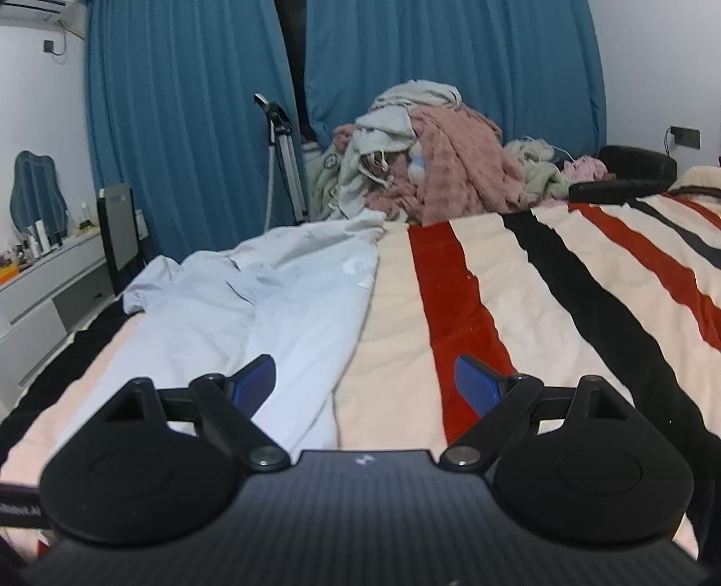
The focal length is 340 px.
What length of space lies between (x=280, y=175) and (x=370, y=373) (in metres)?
1.40

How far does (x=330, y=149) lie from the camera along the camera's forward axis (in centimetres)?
141.6

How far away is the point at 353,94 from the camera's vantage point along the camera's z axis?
1.47 metres

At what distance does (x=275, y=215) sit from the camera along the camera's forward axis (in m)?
1.61

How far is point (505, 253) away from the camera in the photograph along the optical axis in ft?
1.77

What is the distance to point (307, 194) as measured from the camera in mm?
1551

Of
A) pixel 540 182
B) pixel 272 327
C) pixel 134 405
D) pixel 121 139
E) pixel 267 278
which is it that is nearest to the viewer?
pixel 134 405

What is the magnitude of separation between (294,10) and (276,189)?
1.03 meters

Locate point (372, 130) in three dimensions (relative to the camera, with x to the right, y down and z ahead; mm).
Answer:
(21, -565, 1177)

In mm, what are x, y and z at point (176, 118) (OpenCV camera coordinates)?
(-1108, -941, 1556)

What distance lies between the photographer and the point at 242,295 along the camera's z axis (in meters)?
0.53

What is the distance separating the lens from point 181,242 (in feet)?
6.10

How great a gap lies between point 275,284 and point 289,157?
1.05 m

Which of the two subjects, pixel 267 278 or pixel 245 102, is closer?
pixel 267 278

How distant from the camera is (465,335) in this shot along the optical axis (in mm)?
374

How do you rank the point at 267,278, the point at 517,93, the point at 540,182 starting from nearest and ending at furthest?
the point at 267,278 → the point at 540,182 → the point at 517,93

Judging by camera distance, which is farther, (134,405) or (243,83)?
(243,83)

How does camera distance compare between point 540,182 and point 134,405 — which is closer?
point 134,405

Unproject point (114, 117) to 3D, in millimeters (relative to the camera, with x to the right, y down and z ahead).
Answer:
(-1643, -1055, 1514)

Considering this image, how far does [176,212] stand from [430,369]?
1972mm

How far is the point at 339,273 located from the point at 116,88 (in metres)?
2.18

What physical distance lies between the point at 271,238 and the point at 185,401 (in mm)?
588

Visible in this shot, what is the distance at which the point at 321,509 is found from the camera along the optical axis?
1.83 inches
